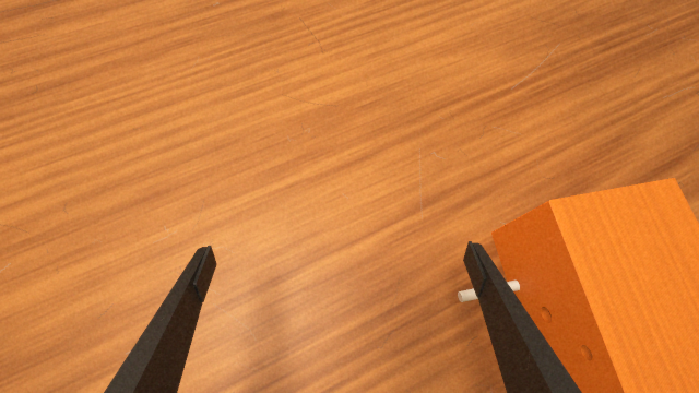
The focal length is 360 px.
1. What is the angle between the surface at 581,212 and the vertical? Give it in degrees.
90
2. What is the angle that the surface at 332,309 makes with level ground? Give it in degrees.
0
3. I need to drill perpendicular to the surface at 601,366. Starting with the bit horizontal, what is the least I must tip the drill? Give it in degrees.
0
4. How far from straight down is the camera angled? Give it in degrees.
20
